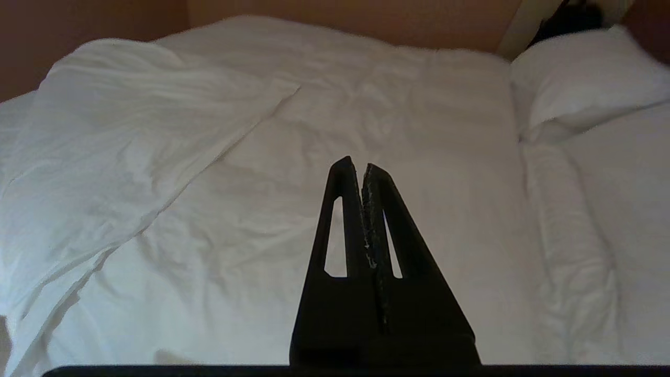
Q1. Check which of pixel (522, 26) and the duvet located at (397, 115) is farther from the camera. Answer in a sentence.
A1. Comparing how far pixel (522, 26) and the duvet located at (397, 115) are from the camera, the farther is pixel (522, 26).

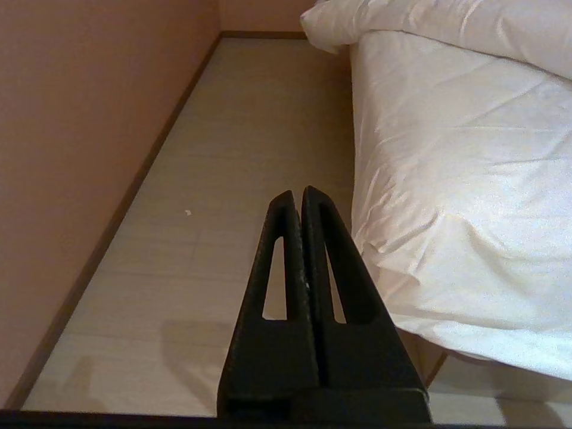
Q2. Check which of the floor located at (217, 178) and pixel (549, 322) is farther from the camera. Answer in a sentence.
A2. Comparing how far the floor located at (217, 178) and pixel (549, 322) are from the camera, the farther is the floor located at (217, 178).

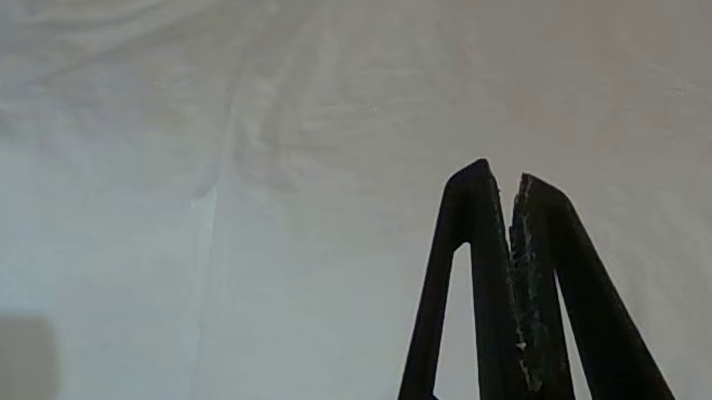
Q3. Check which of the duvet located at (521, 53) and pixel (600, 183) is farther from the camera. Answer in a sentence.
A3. Comparing how far the duvet located at (521, 53) and pixel (600, 183) are from the camera, the farther is the duvet located at (521, 53).

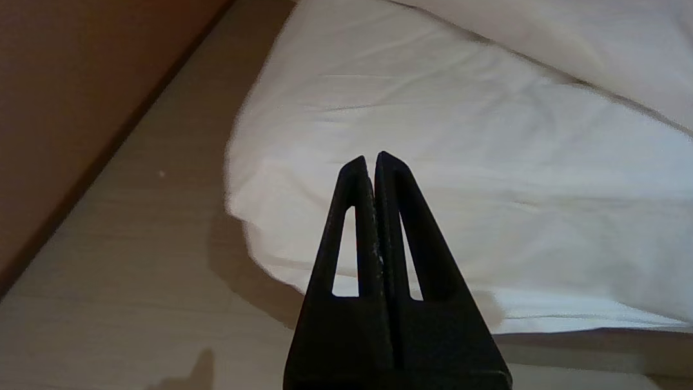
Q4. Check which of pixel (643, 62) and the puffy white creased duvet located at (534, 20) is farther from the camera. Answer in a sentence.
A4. Comparing how far pixel (643, 62) and the puffy white creased duvet located at (534, 20) are from the camera, the farther is the puffy white creased duvet located at (534, 20).

